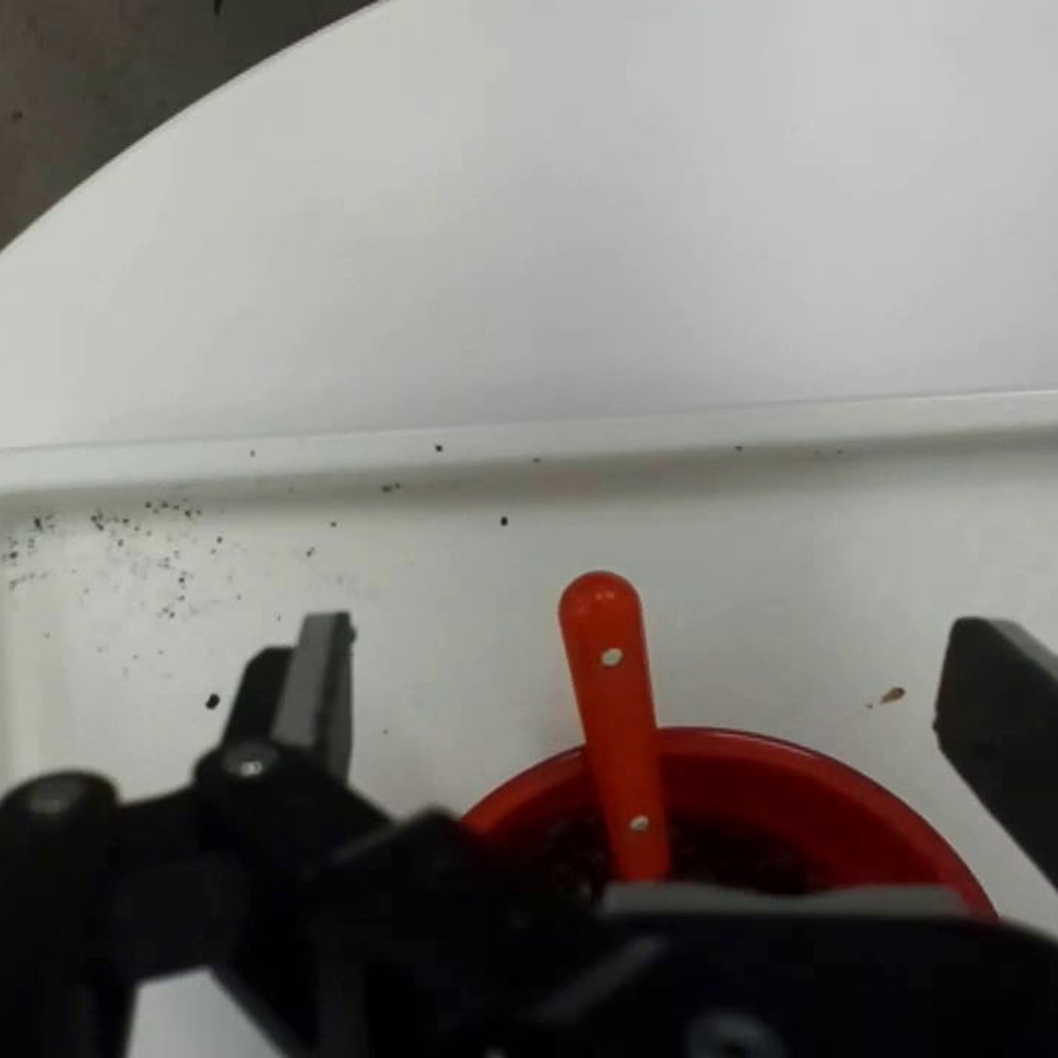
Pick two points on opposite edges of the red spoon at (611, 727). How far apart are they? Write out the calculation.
True size ≈ 1.6 cm
Endpoints: (584, 731), (655, 722)
Size in pixels = √((655 − 584)² + (731 − 722)²) = 72 px
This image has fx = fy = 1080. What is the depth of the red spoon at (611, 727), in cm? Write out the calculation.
Depth = focal length × true size / size in pixels = 1080 × 1.6 / 72 = 24.0 cm
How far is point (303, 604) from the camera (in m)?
0.31
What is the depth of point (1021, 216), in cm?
32.1
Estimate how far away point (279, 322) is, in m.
0.32
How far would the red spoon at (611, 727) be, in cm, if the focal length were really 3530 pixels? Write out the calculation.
Depth = focal length × true size / size in pixels = 3530 × 1.6 / 72 = 78.4 cm
